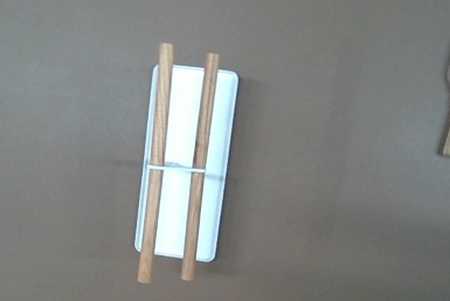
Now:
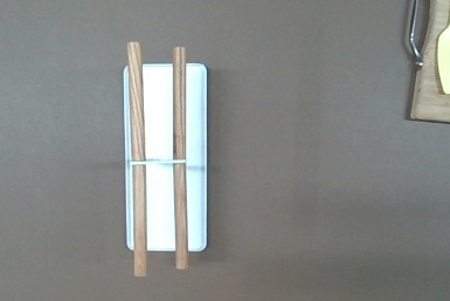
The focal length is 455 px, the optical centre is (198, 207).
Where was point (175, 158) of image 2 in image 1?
[195, 167]
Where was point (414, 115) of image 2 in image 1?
[447, 151]
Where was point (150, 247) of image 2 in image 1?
[157, 252]
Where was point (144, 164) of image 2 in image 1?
[162, 169]
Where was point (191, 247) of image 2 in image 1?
[199, 257]
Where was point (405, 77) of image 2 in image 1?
[442, 111]
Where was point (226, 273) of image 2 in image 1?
[231, 287]
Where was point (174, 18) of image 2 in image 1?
[212, 21]
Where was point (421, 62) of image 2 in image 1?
out of view
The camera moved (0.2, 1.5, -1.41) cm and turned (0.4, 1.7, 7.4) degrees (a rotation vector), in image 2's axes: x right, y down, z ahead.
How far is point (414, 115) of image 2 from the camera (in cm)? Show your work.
Match in image 1: (447, 151)
Lens distortion: small
With the camera's turn undone = (447, 151) rotated by (-0.4, -1.7, -7.4) degrees = (421, 125)
Disparity in y = 125 - 115 = 10 px
Pixels from centre = 125 - 207 = -82 px
Depth = (focal length * move down - pixels from centre * move ahead) / disparity = (455 * 1.5 - (-82) * (-1.41)) / 10 = (682.5 - 115.62) / 10 = 566.88 / 10 = 56.7 cm
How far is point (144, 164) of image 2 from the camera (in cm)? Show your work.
Match in image 1: (162, 169)
Lens distortion: small
With the camera's turn undone = (162, 169) rotated by (-0.4, -1.7, -7.4) degrees = (144, 178)
Disparity in y = 178 - 164 = 14 px
Pixels from centre = 178 - 207 = -29 px
Depth = (focal length * move down - pixels from centre * move ahead) / disparity = (455 * 1.5 - (-29) * (-1.41)) / 14 = (682.5 - 40.89) / 14 = 641.61 / 14 = 45.8 cm
